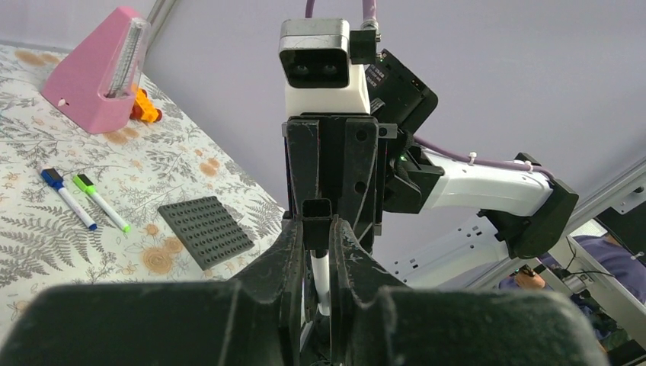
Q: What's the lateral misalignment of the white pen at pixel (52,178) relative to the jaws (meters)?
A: Left: 0.353 meters
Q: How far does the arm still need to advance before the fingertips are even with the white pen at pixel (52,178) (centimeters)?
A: 19.8 centimeters
